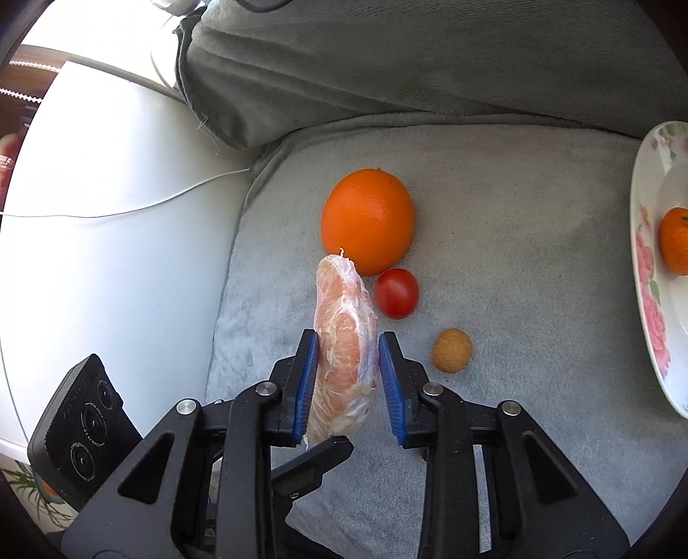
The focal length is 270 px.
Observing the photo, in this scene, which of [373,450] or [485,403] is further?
[373,450]

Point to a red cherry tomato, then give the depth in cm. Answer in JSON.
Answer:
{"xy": [397, 293], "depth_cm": 16.3}

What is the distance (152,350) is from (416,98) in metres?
0.440

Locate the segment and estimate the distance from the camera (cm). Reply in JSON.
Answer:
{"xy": [344, 340], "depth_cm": 11.0}

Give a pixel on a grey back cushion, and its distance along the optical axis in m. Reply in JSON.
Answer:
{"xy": [387, 56], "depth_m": 0.131}

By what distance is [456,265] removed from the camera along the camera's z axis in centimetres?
16.3

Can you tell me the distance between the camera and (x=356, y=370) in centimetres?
10.6

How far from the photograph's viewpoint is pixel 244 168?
355mm

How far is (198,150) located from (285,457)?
0.397 m

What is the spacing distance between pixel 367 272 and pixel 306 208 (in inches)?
5.07

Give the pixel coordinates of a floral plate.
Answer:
[649, 301]

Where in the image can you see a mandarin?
(675, 241)

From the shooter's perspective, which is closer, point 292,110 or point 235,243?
point 292,110

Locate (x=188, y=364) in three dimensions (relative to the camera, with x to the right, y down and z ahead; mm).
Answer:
(-246, 145, 345)

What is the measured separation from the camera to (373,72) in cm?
15.2

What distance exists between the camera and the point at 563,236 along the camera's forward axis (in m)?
0.118

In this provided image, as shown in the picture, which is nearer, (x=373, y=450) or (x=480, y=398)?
(x=480, y=398)

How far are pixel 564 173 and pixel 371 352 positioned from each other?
164 mm

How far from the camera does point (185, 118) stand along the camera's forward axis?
0.273 m

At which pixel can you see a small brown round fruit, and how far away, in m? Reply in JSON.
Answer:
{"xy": [452, 351], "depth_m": 0.135}

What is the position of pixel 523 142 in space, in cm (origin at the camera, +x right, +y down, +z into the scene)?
(12.6, -9.2, 14.0)

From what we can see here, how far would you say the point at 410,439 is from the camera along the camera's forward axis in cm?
6.2

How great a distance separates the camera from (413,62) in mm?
131
